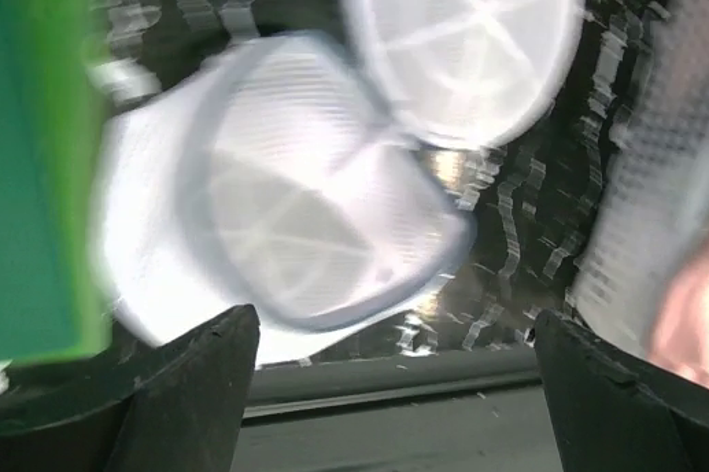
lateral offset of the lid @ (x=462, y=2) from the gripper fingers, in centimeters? 3.4 right
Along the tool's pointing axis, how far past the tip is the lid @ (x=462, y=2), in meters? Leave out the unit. 0.225
